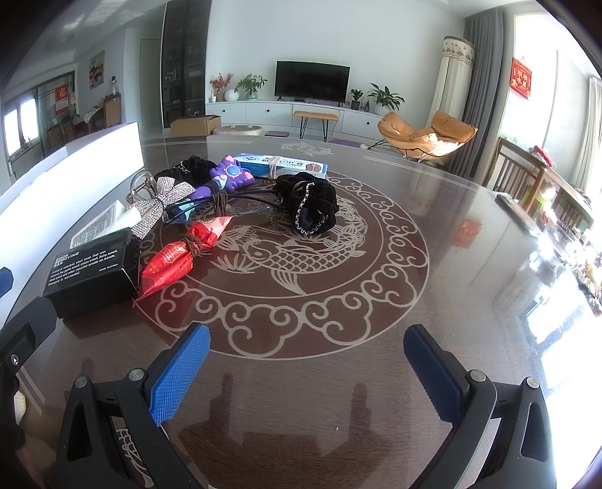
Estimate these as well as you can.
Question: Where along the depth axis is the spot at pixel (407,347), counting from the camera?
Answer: In this image, the depth of the spot at pixel (407,347) is roughly 4.1 in.

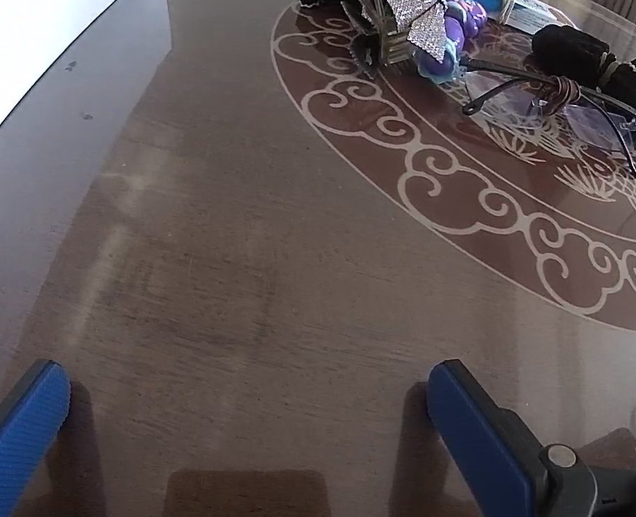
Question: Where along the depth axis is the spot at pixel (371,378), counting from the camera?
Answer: In this image, the depth of the spot at pixel (371,378) is roughly 4.7 in.

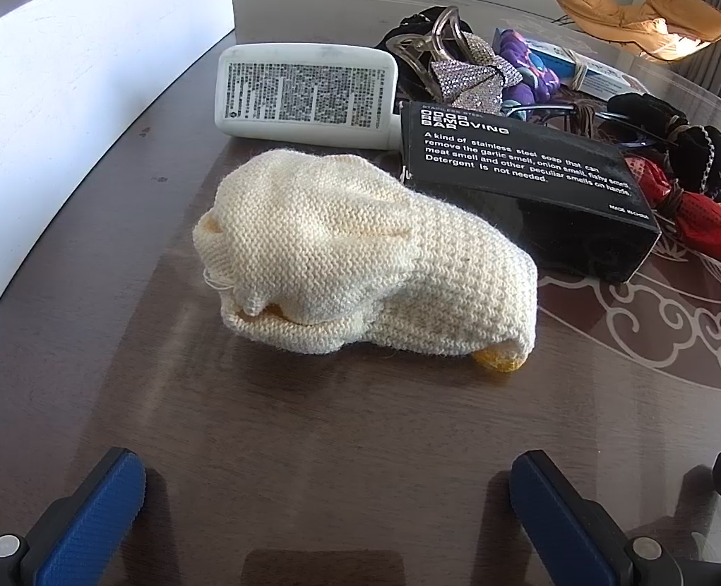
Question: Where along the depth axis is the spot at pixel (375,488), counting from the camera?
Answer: In this image, the depth of the spot at pixel (375,488) is roughly 4.3 in.

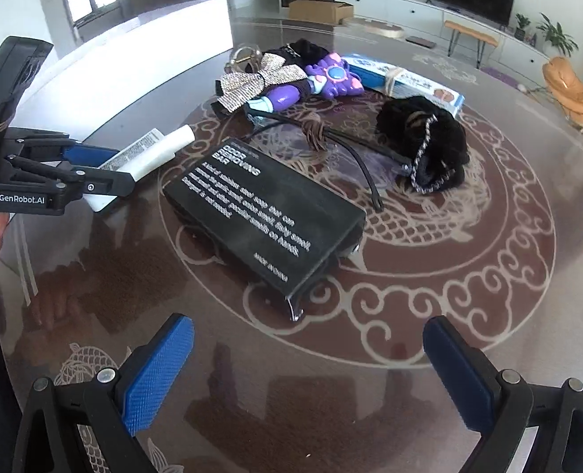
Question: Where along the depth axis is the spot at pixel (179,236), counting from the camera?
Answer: In this image, the depth of the spot at pixel (179,236) is roughly 6.9 in.

